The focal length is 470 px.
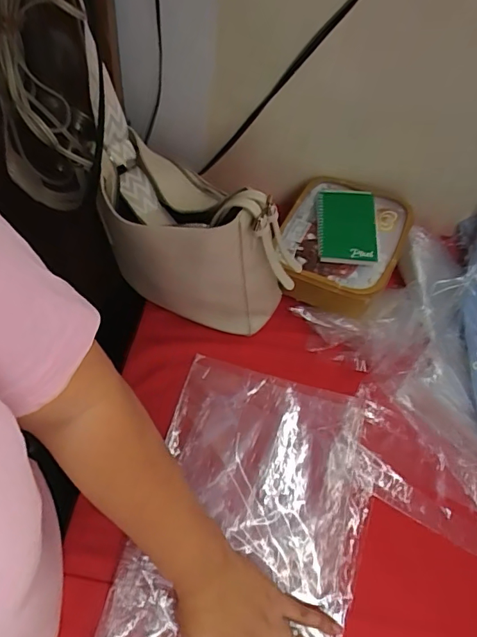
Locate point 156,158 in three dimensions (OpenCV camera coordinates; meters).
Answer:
(-0.106, -0.208, 0.615)

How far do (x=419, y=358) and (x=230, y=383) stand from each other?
258mm

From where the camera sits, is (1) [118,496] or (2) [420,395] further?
(2) [420,395]

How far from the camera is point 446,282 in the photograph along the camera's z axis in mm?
647

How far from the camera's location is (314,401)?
0.619 m

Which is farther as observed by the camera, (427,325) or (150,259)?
(427,325)

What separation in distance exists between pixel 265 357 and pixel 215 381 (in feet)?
0.262

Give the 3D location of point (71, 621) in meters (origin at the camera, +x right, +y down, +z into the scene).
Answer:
(-0.169, 0.306, 0.478)

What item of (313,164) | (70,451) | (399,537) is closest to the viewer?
(70,451)

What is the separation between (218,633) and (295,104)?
614mm

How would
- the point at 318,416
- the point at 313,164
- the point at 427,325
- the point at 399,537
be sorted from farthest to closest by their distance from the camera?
the point at 313,164 > the point at 427,325 > the point at 318,416 > the point at 399,537

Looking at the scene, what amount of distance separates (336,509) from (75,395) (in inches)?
14.02

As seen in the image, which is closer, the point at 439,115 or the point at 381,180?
the point at 439,115

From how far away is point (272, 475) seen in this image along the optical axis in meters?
0.560

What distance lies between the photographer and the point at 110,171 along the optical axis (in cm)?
54.3

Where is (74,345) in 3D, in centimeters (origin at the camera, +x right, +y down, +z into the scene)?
(-10.3, 1.7, 29.7)

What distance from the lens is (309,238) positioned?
67.5cm

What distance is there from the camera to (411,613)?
50.5cm

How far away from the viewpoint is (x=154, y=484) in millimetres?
392

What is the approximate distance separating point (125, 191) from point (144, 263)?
89mm

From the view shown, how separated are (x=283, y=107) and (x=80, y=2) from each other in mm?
298

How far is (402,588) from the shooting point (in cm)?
51.5

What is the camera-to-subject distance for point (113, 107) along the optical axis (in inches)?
20.88
